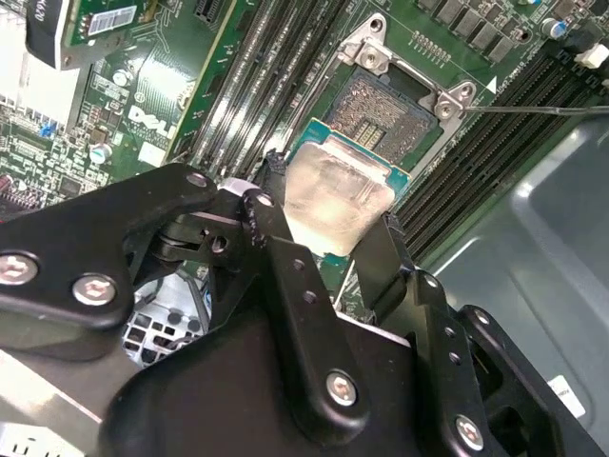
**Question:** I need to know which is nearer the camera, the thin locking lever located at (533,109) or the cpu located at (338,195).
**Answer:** cpu

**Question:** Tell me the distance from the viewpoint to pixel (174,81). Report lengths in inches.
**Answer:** 7.3

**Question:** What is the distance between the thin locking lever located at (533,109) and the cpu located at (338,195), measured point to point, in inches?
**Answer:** 4.7

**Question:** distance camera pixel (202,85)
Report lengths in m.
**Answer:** 0.157

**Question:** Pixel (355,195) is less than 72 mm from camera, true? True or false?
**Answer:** False

